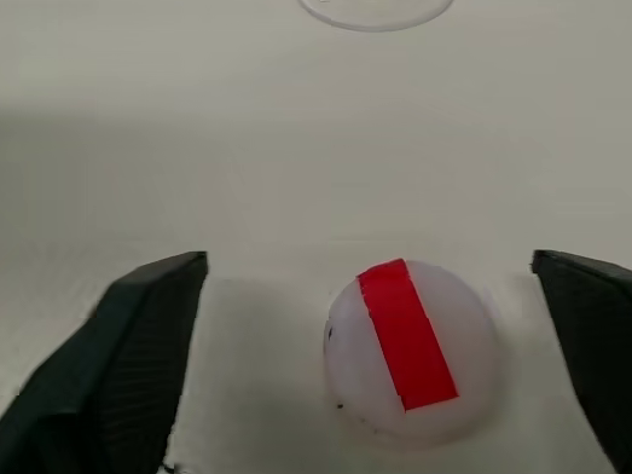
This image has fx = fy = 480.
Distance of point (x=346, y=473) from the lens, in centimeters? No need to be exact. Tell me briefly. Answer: Point (x=346, y=473) is at a depth of 9 centimeters.
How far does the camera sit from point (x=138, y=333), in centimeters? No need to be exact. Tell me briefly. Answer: Seen from the camera, point (x=138, y=333) lies at a depth of 7 centimeters.
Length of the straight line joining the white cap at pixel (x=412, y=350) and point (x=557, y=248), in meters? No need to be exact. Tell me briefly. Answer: The Euclidean distance from the white cap at pixel (x=412, y=350) to point (x=557, y=248) measures 0.05 meters.
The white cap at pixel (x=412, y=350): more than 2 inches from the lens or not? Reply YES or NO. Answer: YES
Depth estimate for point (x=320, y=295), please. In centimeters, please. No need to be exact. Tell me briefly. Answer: From the viewpoint of this photo, point (x=320, y=295) is 11 centimeters away.
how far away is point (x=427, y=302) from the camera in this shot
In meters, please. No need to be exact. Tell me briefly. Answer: The camera is separated from point (x=427, y=302) by 0.10 meters.
